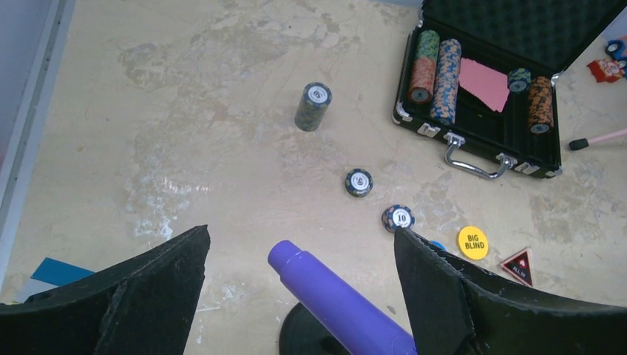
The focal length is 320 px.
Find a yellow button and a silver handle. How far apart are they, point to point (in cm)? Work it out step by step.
Yellow button: at (473, 244), depth ≈ 46.9 cm
Silver handle: at (455, 140), depth ≈ 49.5 cm
Gap in the image plane ≈ 15.9 cm
Depth gap = 49.5 − 46.9 = 2.6 cm
Total distance = √(gap in the image plane² + depth gap²) = √(15.9² + 2.6²) = 16.1 cm
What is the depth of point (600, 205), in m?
0.562
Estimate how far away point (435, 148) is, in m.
0.523
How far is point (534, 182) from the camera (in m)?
0.546
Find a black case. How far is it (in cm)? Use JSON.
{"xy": [531, 35], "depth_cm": 57.0}
